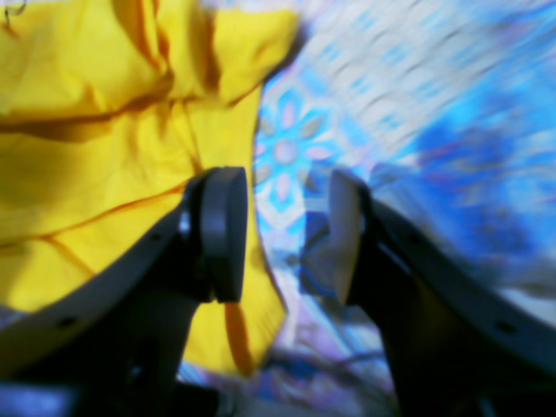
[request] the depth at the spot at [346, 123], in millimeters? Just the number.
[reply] 195
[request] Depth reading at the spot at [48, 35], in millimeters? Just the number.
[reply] 197
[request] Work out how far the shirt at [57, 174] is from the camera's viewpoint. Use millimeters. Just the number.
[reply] 226
